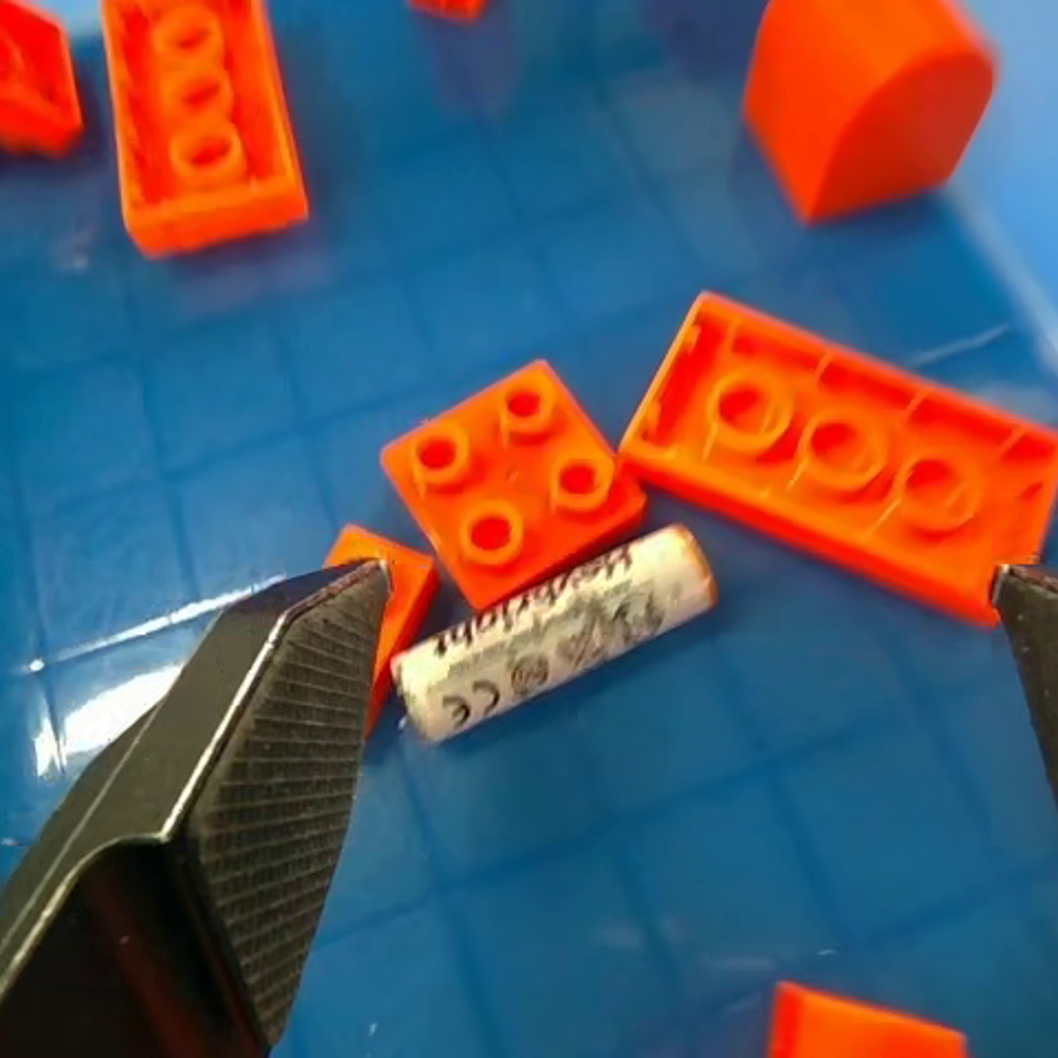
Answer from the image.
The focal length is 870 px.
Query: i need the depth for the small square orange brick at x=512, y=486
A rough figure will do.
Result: 14 centimeters
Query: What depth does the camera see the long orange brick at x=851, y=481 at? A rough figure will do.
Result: 13 centimeters
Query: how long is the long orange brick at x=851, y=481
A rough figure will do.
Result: 6 centimeters
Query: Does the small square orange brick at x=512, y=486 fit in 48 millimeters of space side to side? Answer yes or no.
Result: Yes
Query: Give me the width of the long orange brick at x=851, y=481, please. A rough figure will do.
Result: 3 centimeters
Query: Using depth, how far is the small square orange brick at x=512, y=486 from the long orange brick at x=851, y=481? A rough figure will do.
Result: 5 centimeters
